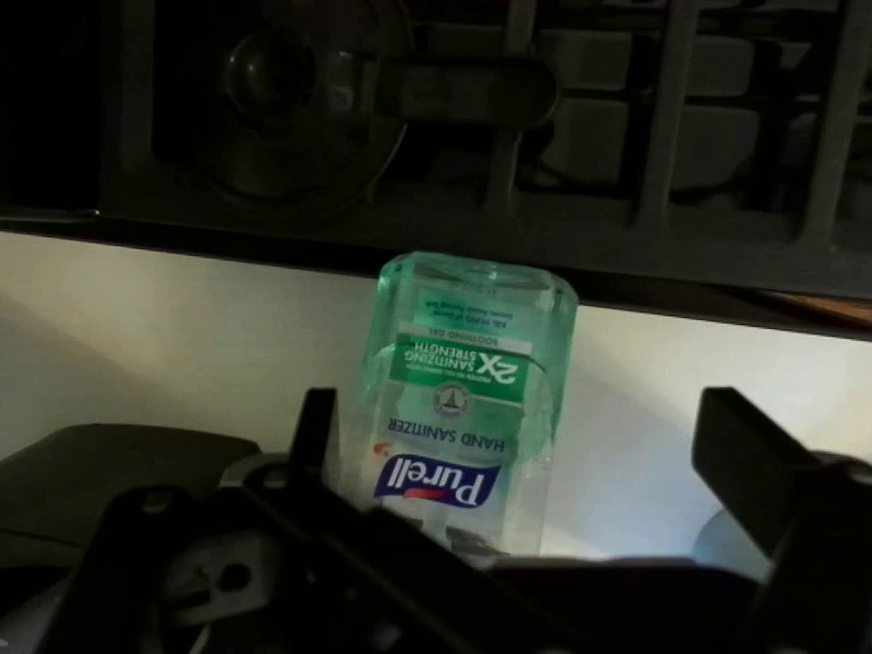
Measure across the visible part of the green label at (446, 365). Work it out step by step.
True size ≈ 4.5 cm
Edge pixels: (394, 356), (525, 381)
Apparent size = sqrt((525 - 394)^2 + (381 - 356)^2) = 133 px
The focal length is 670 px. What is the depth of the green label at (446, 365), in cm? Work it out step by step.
Depth = focal length * true size / apparent size = 670 * 4.5 / 133 = 22.7 cm
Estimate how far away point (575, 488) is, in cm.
27.3
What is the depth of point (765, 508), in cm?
13.2
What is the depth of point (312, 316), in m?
0.288
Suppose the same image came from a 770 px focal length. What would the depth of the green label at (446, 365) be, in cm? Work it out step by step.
Depth = focal length * true size / apparent size = 770 * 4.5 / 133 = 26.1 cm
